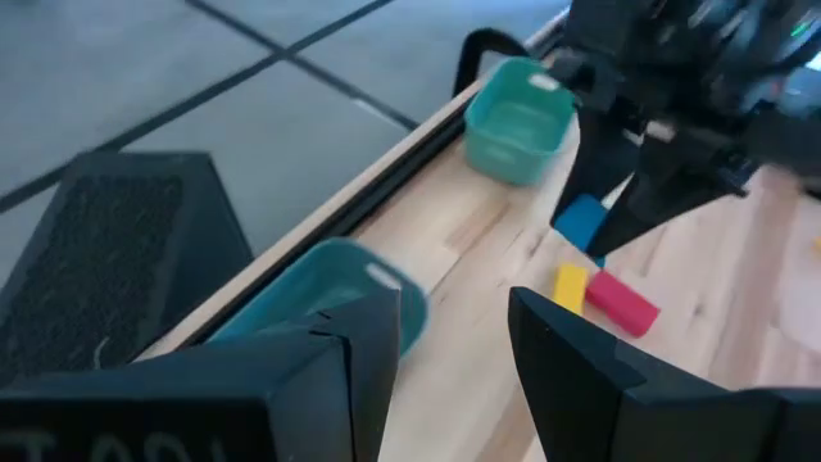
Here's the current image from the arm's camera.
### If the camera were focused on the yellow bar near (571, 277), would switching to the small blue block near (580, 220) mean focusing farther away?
no

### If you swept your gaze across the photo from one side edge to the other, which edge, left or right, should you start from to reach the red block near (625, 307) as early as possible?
right

